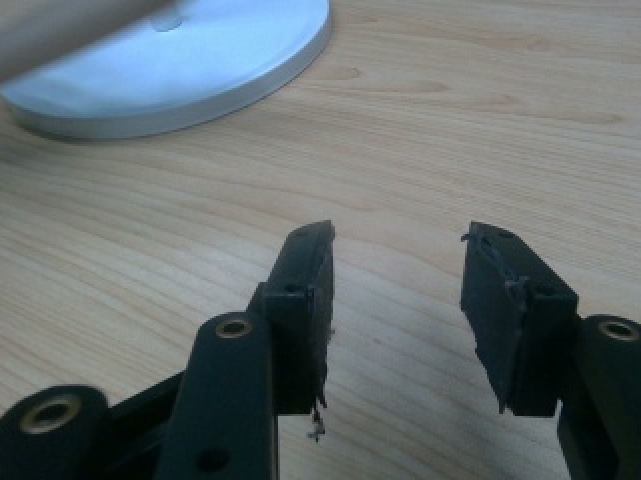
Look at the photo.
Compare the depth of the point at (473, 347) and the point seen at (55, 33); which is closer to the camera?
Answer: The point at (473, 347) is closer to the camera.
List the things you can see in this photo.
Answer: black gripper jaws, round white base, blurry pale bar, wooden surface
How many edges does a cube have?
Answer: 12 edges
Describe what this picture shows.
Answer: Two black gripper jaws are held open over a light wood-grain surface, with a round white base and a blurry pale bar at the upper left.
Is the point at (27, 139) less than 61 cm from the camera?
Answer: Yep
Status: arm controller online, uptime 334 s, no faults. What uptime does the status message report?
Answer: 334 s
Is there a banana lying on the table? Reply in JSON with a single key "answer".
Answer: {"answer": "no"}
